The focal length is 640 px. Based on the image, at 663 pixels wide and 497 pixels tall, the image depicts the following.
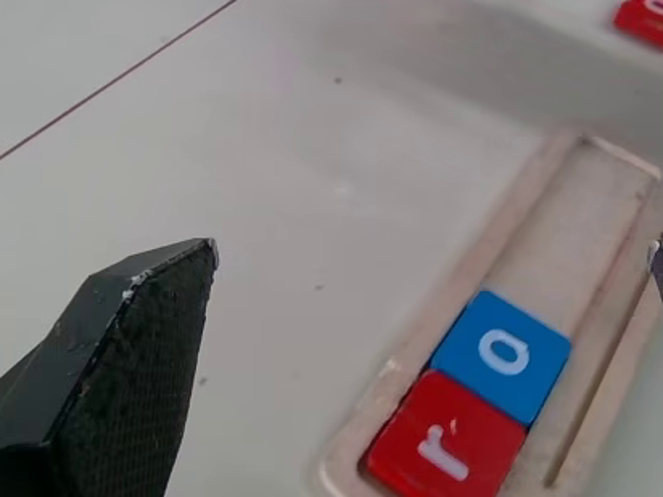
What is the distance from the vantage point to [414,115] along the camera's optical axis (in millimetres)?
230

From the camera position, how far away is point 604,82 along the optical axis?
0.25m

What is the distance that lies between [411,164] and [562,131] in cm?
6.3

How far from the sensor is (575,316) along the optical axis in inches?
7.39

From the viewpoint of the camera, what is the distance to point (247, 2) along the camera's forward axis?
0.844 ft

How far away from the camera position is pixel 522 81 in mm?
246

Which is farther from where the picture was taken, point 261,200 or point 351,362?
point 261,200

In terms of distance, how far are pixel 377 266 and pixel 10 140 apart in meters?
0.12

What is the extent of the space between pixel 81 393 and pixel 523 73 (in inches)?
8.98

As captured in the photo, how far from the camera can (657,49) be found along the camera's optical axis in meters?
0.27

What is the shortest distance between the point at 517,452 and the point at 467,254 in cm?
6.2

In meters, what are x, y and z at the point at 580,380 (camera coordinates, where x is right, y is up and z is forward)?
(0.070, -0.037, 0.176)

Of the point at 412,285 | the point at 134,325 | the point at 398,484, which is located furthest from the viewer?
the point at 412,285

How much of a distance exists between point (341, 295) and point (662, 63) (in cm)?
18.6

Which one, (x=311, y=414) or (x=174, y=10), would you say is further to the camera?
(x=174, y=10)

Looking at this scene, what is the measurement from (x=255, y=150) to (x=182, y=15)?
0.08m

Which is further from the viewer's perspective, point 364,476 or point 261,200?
point 261,200

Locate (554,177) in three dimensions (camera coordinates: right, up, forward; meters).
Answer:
(0.079, 0.025, 0.218)

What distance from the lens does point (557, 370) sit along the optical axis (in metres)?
0.17

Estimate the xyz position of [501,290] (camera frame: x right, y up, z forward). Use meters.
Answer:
(0.052, -0.013, 0.191)

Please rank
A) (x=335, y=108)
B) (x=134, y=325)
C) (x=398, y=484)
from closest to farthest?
(x=134, y=325), (x=398, y=484), (x=335, y=108)

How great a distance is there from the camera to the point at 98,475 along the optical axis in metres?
0.07

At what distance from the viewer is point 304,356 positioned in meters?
0.17
